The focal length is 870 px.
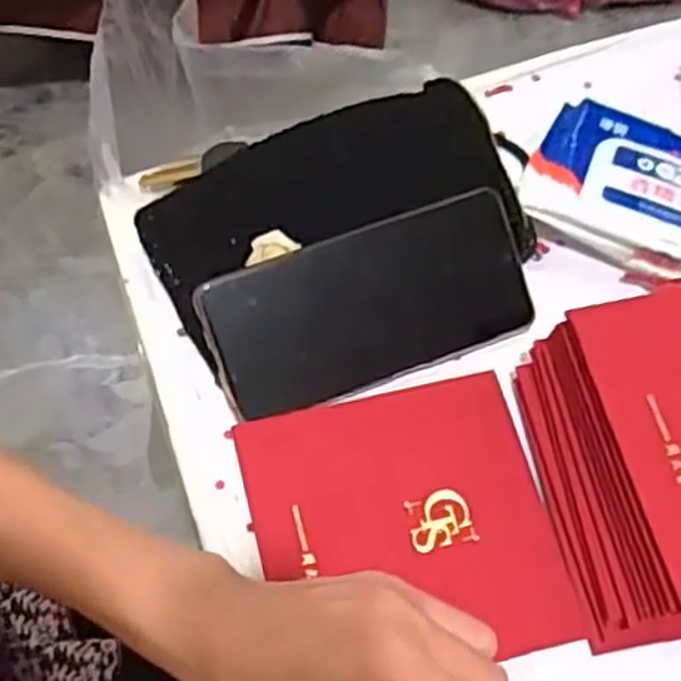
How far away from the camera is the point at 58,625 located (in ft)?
1.566

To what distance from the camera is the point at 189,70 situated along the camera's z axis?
2.018 feet

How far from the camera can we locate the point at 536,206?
47.7 cm

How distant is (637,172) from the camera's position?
492mm

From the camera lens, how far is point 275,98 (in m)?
0.619

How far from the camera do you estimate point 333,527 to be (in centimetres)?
41.0

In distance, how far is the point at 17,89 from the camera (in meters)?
1.590

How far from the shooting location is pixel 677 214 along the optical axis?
1.580 feet

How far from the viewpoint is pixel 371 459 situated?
0.423 metres
